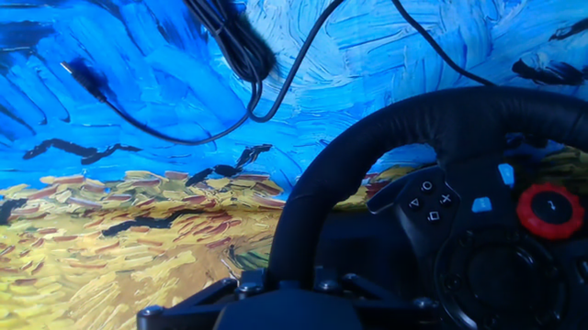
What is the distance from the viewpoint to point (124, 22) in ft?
1.126

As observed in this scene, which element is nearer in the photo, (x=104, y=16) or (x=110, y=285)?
(x=104, y=16)

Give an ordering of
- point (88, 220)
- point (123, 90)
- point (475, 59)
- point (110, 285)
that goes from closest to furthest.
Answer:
point (475, 59) < point (123, 90) < point (88, 220) < point (110, 285)

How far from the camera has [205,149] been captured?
387 mm

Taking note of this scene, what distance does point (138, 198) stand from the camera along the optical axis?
0.415 metres

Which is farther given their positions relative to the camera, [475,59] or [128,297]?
[128,297]

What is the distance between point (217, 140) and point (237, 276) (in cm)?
15.8

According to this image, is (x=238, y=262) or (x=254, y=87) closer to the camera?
(x=254, y=87)

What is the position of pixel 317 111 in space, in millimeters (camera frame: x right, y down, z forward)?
(18, -43, 362)

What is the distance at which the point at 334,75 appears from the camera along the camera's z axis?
0.346m

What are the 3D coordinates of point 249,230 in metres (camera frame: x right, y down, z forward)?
(-0.048, 0.071, 0.422)

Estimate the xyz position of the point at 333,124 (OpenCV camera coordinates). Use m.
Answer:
(0.032, -0.032, 0.366)

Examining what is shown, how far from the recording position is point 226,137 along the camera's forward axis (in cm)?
37.9

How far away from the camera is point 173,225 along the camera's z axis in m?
0.428

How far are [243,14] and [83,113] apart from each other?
0.581ft

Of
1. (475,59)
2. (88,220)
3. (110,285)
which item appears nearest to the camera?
(475,59)

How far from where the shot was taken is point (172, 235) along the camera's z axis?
434 mm

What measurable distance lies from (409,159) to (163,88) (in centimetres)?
22.7

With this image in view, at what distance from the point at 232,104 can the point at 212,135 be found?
0.036m

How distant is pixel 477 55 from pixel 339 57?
0.357 ft

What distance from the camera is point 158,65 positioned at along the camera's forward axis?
0.356 meters

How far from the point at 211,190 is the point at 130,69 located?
0.132 m

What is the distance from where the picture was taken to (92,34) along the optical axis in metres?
0.350
